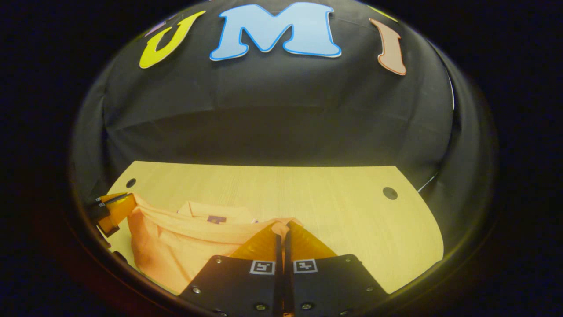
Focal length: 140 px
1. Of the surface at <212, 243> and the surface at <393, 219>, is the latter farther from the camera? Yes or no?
Yes
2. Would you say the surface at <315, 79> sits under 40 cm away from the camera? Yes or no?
Yes
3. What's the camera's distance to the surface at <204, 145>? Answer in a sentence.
I'd say 37.4 cm.
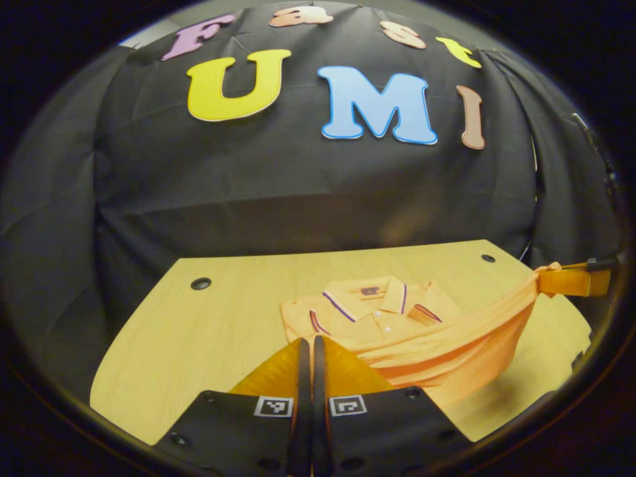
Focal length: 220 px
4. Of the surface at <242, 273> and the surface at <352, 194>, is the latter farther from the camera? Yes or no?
Yes
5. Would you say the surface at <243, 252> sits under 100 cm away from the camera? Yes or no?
Yes
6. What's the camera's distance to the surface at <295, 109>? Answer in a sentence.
I'd say 53.3 cm.
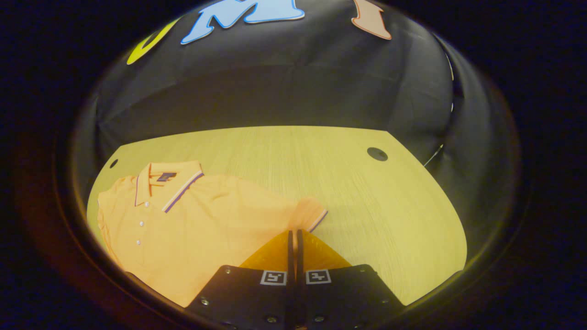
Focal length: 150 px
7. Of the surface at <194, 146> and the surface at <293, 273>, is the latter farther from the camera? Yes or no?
No
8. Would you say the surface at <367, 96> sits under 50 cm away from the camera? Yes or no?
Yes
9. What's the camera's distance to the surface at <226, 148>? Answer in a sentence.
I'd say 29.5 cm.
